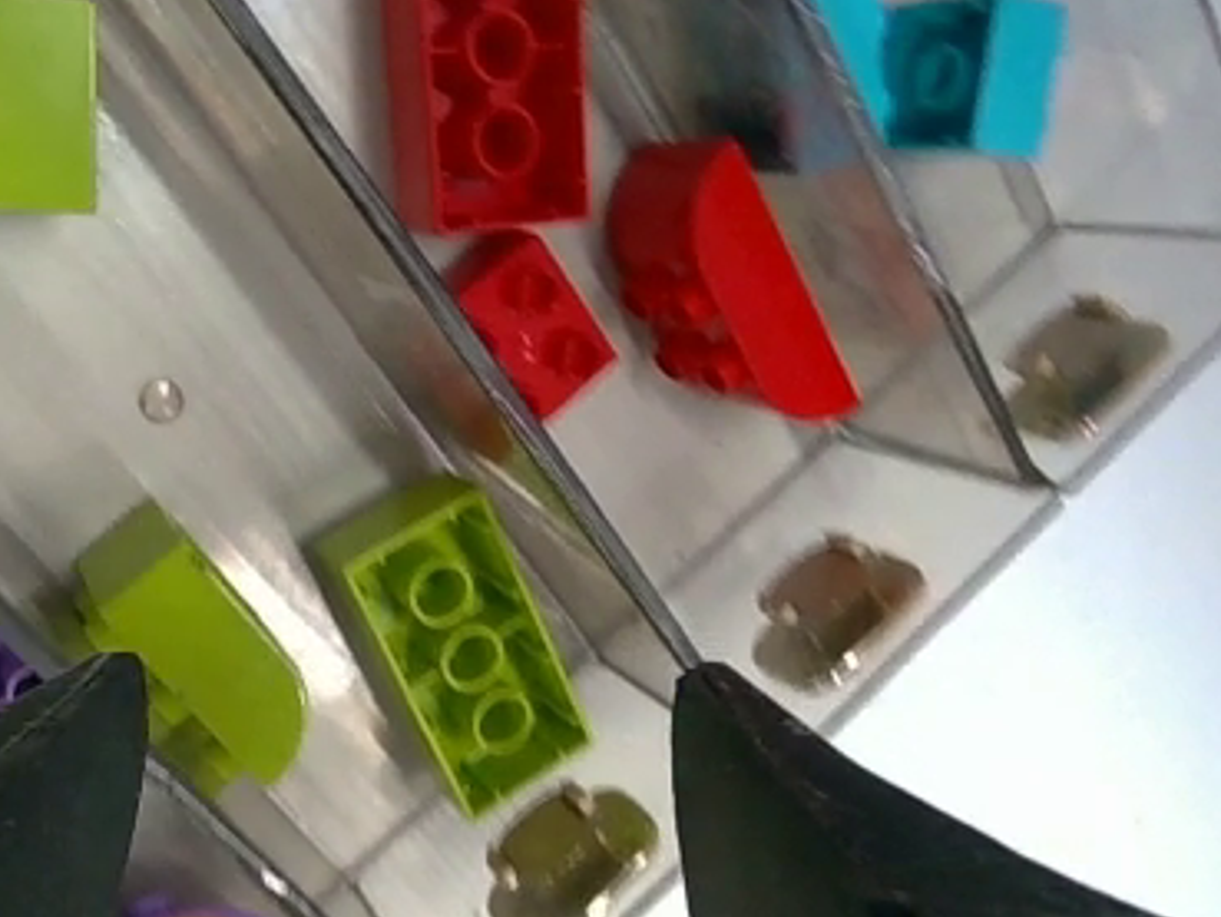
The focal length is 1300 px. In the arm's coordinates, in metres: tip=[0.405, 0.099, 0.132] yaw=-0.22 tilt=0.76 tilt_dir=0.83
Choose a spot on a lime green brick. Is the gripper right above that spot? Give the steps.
Lime green brick: pixel (153, 600)
Where the gripper would land: (186, 517)
Error right in the picture ≈ -0.010 m
Error up in the picture ≈ -0.010 m
Picture right, in the arm's axes = (cos(yaw), sin(yaw)) = (cos(-0.22), sin(-0.22)) = (0.976, -0.218)
Picture up, in the arm's axes = (-sin(yaw), cos(yaw)) = (0.218, 0.976)
Move = error right × picture right + error up × picture up = -0.010 × (0.976, -0.218) + (-0.010) × (0.218, 0.976) = (-0.012, -0.008) m
Target = tip + move = (0.405, 0.099) + (-0.012, -0.008) = (0.393, 0.091) m
Length of the move = √((-0.012)² + (-0.008)²) = 0.014 m
Lined up (within 0.02 m)? 0.014 < 0.02, so yes
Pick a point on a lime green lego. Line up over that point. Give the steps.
Lime green lego: pixel (14, 48)
Where the gripper would land: (186, 517)
Error right in the picture ≈ -0.027 m
Error up in the picture ≈ 0.078 m
Picture right, in the arm's axes = (cos(yaw), sin(yaw)) = (cos(-0.22), sin(-0.22)) = (0.976, -0.218)
Picture up, in the arm's axes = (-sin(yaw), cos(yaw)) = (0.218, 0.976)
Move = error right × picture right + error up × picture up = -0.027 × (0.976, -0.218) + 0.078 × (0.218, 0.976) = (-0.009, 0.082) m
Target = tip + move = (0.405, 0.099) + (-0.009, 0.082) = (0.396, 0.181) m
Length of the move = √((-0.009)² + 0.082²) = 0.082 m
Already lined up (within 0.02 m)? 0.082 ≥ 0.02, so no
